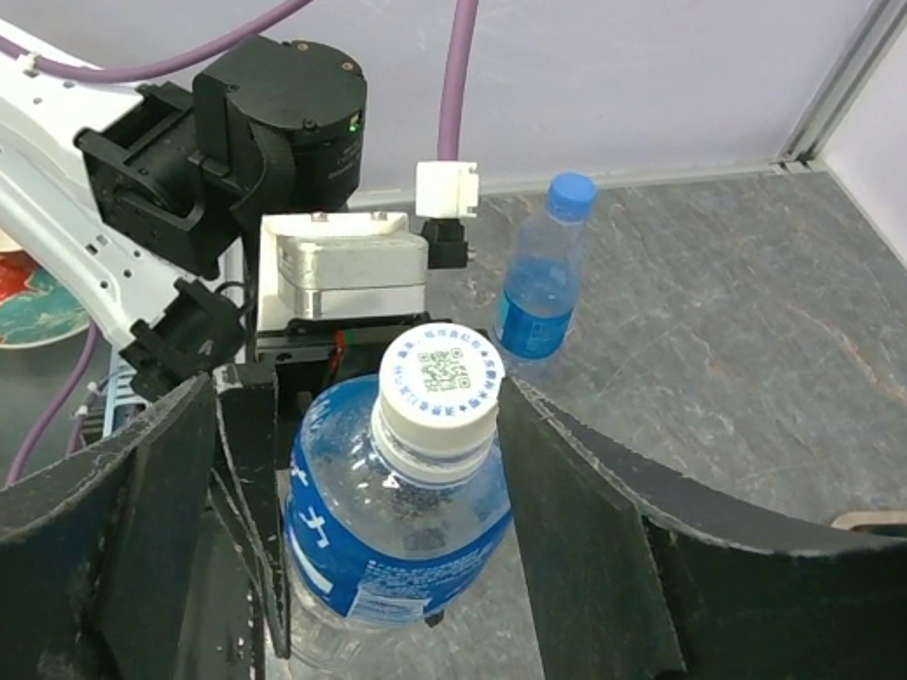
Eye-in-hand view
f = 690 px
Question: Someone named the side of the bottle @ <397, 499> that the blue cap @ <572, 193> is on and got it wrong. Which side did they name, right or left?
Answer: left

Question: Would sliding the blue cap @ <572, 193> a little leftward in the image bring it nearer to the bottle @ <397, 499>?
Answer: yes

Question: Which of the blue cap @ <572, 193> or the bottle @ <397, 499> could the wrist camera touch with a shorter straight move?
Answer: the bottle

